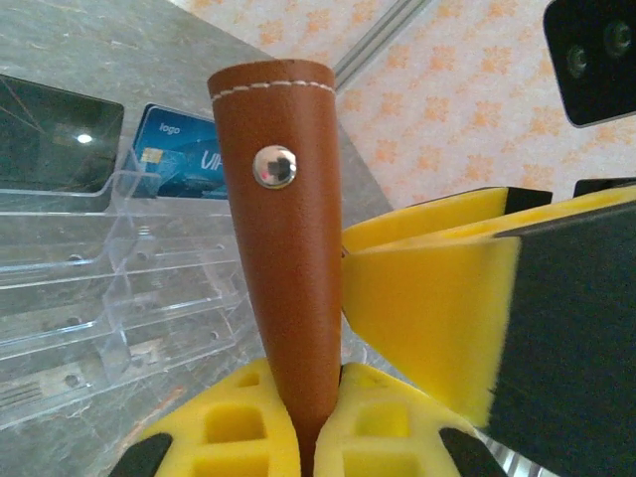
What's the z-distance of the surface at (80,82) from the camera?
A. 13 inches
B. 6 inches
Answer: A. 13 inches
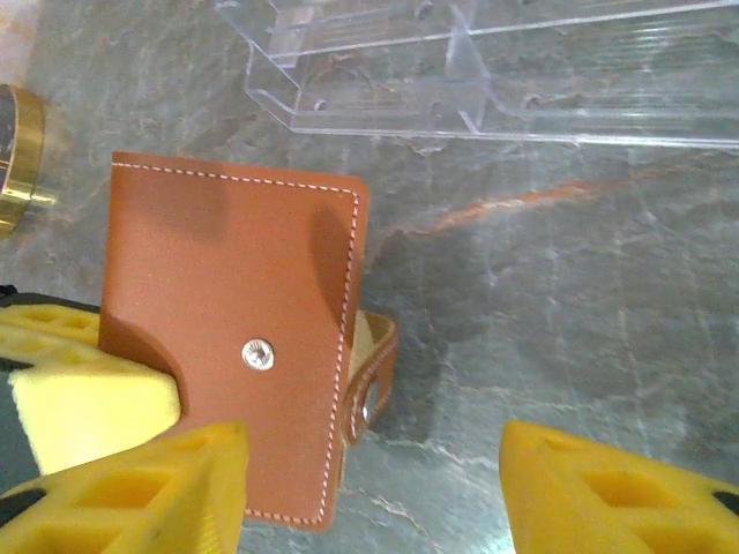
What's the z-distance of the surface at (202,443) from the camera?
A. 5 inches
B. 8 inches
C. 3 inches
Answer: C. 3 inches
